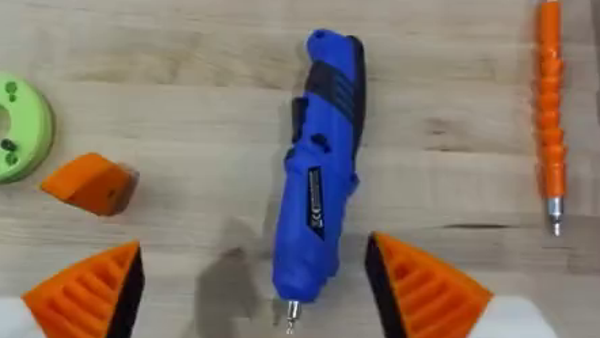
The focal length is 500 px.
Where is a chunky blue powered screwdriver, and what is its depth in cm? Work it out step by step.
Pixel: (329, 107)
Edge pixels: (305, 302), (337, 34)
Size in the image = sqrt((337 - 305)^2 + (302 - 34)^2) = 270 px
Real size: about 19.9 cm
Distance from the camera = focal length * real size / size in the image = 500 * 19.9 / 270 = 36.9 cm
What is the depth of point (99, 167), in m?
0.34
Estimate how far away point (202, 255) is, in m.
0.39
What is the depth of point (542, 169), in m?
0.39
